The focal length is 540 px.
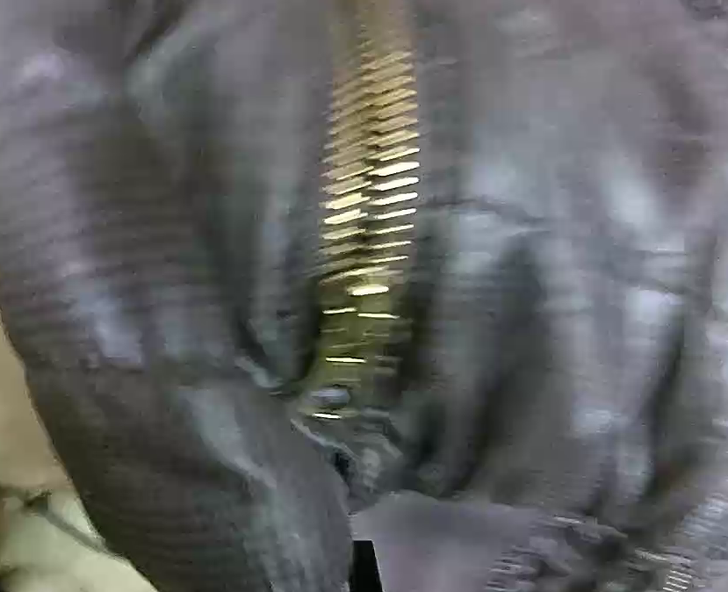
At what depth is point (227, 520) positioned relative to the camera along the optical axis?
0.192 feet

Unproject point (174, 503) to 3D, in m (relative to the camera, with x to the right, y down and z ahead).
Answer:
(-0.023, 0.024, 0.058)

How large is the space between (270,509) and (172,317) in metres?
0.03

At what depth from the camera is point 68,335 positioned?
0.06 metres

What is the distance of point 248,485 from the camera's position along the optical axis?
59 mm

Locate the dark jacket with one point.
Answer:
[495,211]

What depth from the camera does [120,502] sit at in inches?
2.32

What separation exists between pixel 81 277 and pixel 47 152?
0.02 metres

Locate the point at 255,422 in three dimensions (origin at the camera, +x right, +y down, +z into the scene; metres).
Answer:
(-0.013, 0.015, 0.061)

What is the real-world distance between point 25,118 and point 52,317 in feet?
0.09

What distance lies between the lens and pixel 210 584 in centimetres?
6.0

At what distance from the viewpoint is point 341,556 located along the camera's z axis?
0.220 feet

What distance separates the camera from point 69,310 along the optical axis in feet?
0.18

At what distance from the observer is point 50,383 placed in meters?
0.06
